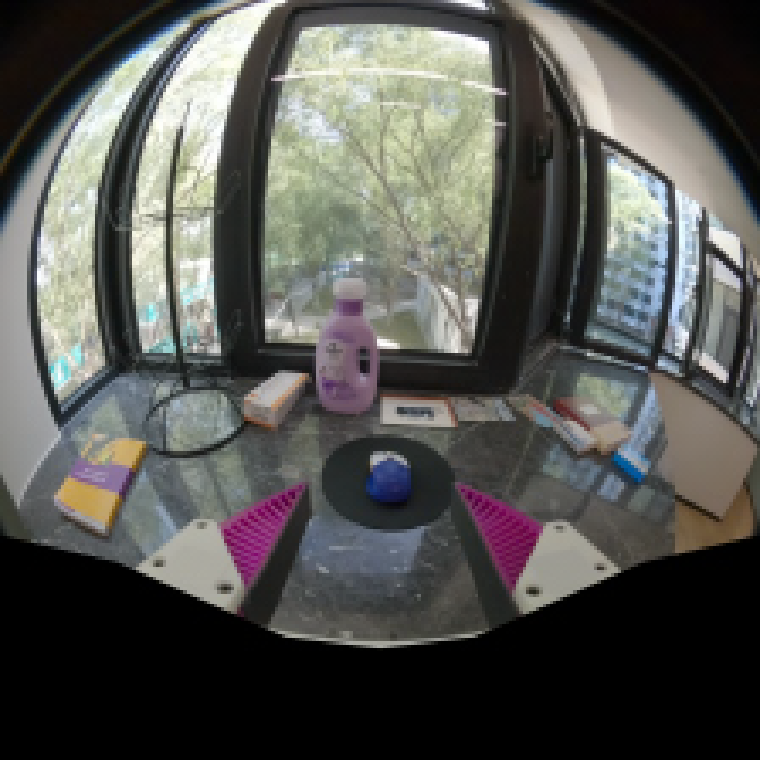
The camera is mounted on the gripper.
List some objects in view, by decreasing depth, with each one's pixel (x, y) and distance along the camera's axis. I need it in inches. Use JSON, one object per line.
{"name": "white card", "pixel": [395, 408], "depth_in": 25.6}
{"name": "black wire stand", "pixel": [201, 398], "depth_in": 24.3}
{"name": "purple detergent bottle", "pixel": [347, 330], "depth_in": 21.4}
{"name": "white and orange box", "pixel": [273, 402], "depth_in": 21.3}
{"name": "black round mouse pad", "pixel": [347, 466], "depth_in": 18.9}
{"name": "blue computer mouse", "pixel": [388, 480], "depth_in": 15.8}

